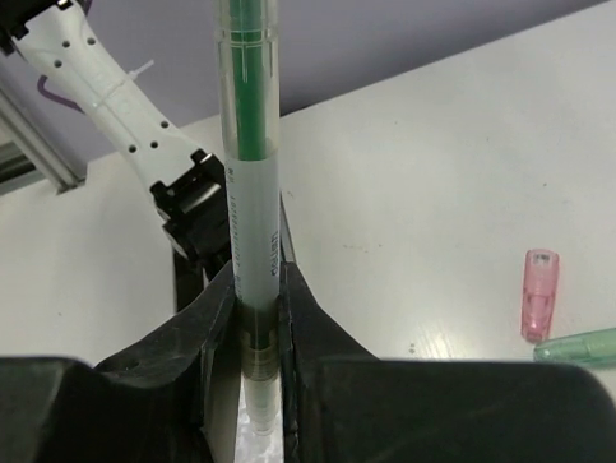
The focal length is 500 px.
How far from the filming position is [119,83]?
1.396 ft

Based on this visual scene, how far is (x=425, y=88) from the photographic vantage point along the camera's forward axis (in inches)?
25.94

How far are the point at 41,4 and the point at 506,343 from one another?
0.491 m

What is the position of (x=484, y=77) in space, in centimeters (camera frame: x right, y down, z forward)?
(22.5, -19.8, 64.2)

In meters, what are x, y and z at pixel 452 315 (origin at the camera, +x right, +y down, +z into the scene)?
(0.127, 0.074, 0.454)

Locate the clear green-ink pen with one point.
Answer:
(245, 100)

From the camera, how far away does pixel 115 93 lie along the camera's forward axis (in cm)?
42.3

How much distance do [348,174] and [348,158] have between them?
0.026m

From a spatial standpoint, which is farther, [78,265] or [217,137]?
[217,137]

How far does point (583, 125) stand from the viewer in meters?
0.549

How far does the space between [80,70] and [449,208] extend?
1.241ft

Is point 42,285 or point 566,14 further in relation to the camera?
point 566,14

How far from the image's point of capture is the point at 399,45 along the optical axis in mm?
722

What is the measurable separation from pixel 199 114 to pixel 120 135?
1.057 feet

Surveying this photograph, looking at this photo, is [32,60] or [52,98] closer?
[32,60]

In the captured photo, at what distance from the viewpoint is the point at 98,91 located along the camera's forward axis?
418 mm

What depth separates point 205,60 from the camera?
2.204 ft

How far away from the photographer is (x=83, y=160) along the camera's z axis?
0.747m
